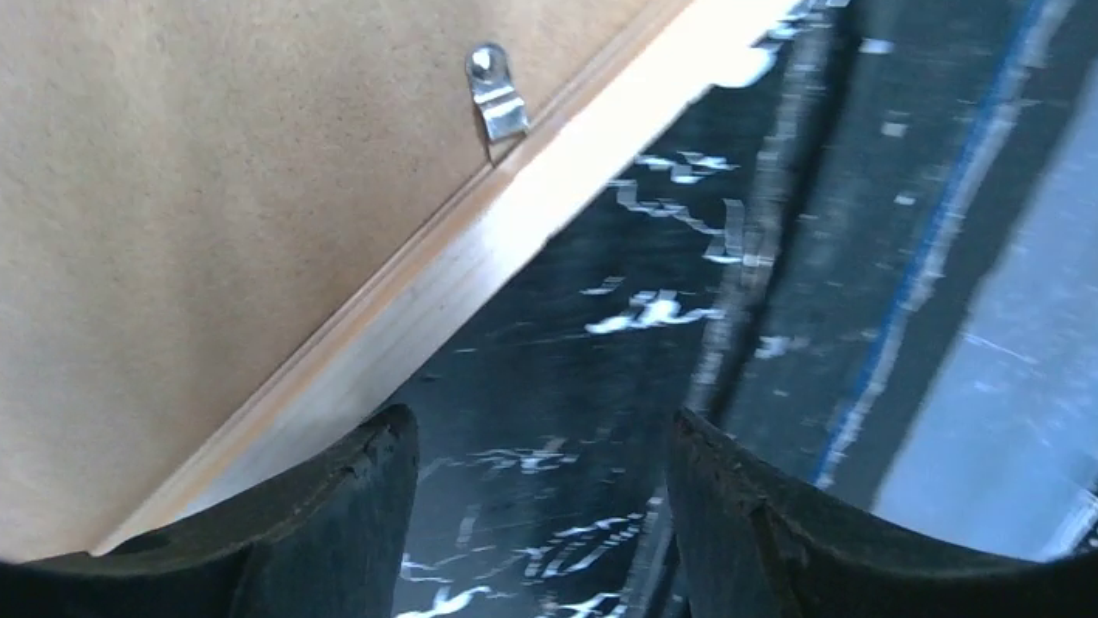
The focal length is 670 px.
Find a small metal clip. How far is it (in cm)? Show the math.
Position in the image: (502, 109)
Endpoints: (482, 46), (509, 136)
Span in pixels = sqrt((509 - 482)^2 + (136 - 46)^2) = 94 px
True span ≈ 1.7 cm
Depth = focal length * true span / span in pixels = 670 * 1.7 / 94 = 12.1 cm
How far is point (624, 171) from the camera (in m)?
0.15
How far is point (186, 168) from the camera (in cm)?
10.5
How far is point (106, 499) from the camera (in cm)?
12.7
